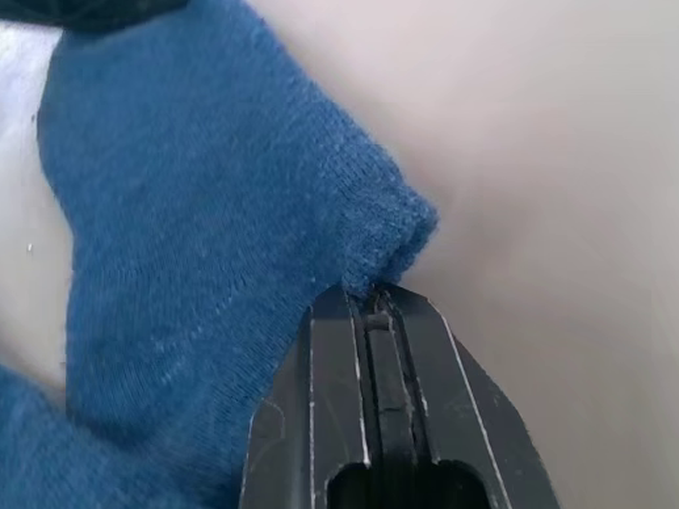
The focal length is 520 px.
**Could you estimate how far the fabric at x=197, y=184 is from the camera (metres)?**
0.12 metres

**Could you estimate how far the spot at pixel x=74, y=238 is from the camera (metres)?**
0.13 metres

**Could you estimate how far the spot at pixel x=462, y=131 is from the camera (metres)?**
0.10 metres

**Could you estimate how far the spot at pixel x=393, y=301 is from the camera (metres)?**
0.08 metres

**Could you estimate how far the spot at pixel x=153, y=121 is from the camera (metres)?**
0.13 metres

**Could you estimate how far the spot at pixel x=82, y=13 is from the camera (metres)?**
0.16 metres

